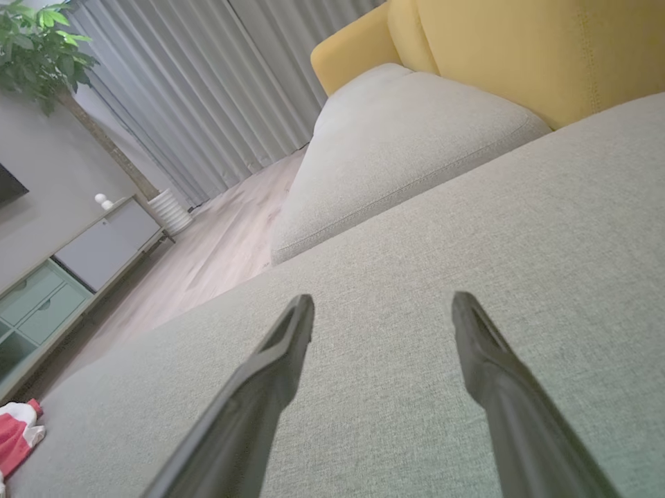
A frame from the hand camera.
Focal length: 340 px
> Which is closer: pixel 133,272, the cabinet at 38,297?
The cabinet at 38,297 is in front.
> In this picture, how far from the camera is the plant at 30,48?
Close to 2.95 metres.
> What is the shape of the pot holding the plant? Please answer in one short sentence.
The pot is round, with horizontal ridges around its side.
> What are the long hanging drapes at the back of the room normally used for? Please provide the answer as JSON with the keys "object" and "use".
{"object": "curtains", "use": "covering a window to block light and provide privacy"}
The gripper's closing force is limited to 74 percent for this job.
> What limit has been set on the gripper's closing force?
74 percent
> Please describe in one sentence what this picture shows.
The picture shows a tilted view of a living room from just above a grey sofa seat, with two gripper fingers in the foreground, a yellow backrest, grey curtains, a potted plant and a low cabinet.
